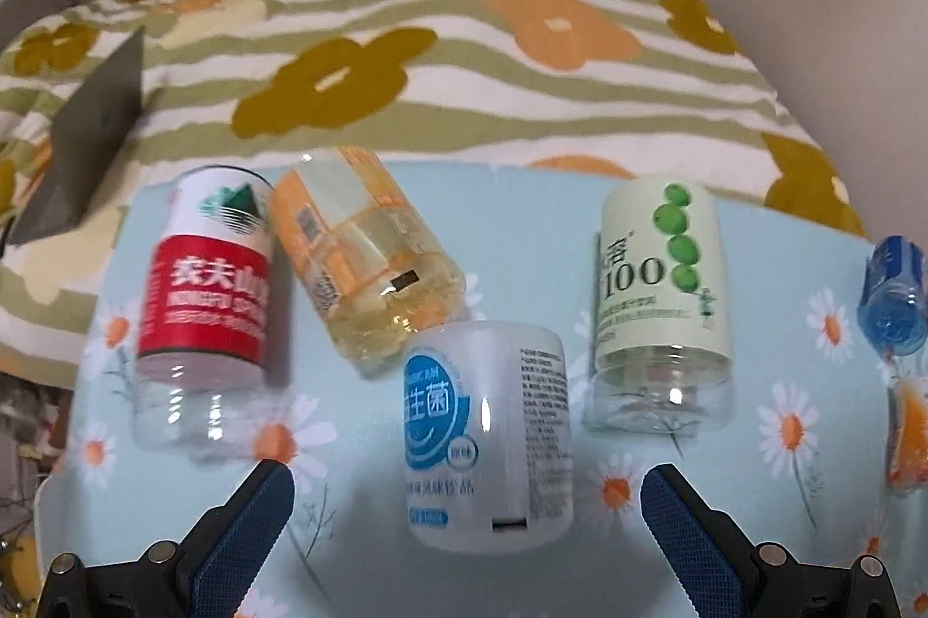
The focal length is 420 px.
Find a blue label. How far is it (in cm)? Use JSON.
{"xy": [437, 412], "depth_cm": 13.3}
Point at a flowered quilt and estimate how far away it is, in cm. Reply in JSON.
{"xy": [579, 54], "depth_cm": 54.1}
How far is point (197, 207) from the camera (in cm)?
14.4
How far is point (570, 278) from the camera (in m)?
0.211
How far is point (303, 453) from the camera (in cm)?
17.7
